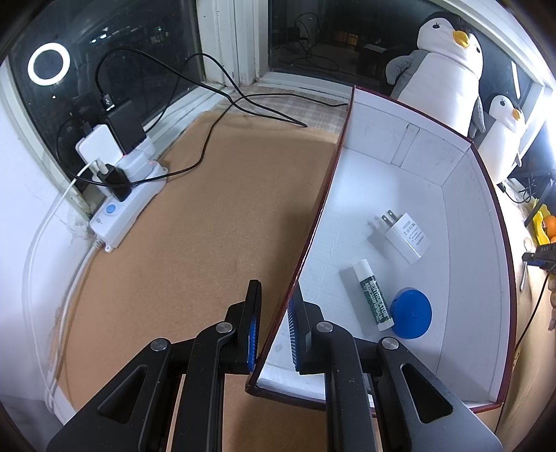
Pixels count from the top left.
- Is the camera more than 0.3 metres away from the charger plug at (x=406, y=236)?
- no
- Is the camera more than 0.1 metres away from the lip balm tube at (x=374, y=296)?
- yes
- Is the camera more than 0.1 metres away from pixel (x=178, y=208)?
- yes
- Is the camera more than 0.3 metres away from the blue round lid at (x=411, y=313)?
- no
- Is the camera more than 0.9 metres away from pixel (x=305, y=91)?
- no
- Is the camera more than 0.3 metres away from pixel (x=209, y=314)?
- no
